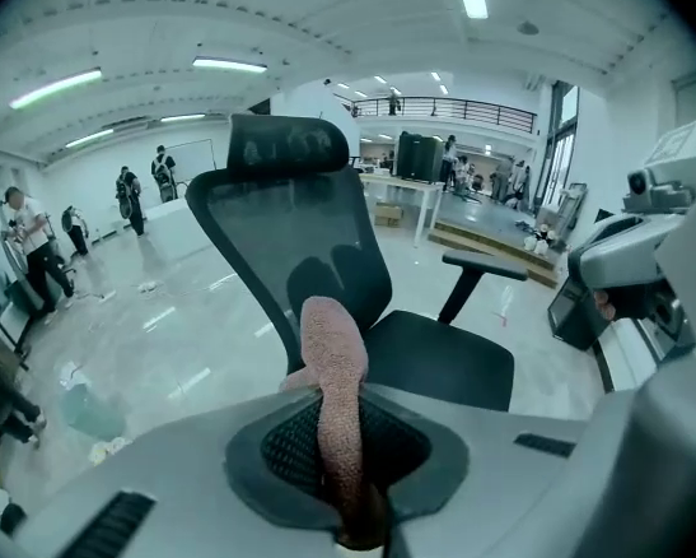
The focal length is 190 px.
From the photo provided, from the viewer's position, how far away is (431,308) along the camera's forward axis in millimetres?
1517

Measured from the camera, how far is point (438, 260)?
2189 millimetres

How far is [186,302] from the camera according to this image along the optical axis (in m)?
1.379

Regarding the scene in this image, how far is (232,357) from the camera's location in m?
1.019

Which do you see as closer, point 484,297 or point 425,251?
point 484,297

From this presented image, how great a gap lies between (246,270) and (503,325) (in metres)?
1.809

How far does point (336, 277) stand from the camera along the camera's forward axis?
0.559 metres

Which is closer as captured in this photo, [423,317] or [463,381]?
[463,381]

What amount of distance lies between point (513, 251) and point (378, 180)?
2.067 meters

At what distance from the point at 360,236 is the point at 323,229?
14.7 cm

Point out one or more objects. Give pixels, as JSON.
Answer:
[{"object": "cloth", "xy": [336, 399]}]

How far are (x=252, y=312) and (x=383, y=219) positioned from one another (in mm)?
2483

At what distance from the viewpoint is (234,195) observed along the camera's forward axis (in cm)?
37.3

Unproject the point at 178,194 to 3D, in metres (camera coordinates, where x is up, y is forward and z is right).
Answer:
(2.033, 3.367, -3.871)

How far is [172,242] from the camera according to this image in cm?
192.6

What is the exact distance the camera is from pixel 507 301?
61.64 inches

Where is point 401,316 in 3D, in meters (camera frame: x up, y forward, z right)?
(-0.139, 0.697, 0.200)

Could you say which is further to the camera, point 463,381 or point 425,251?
point 425,251
